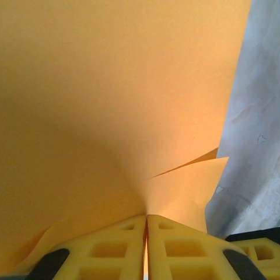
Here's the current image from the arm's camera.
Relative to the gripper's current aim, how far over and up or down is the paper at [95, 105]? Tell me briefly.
Approximately 13 millimeters left and 55 millimeters up.
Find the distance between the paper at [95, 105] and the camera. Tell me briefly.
58 millimeters, roughly.
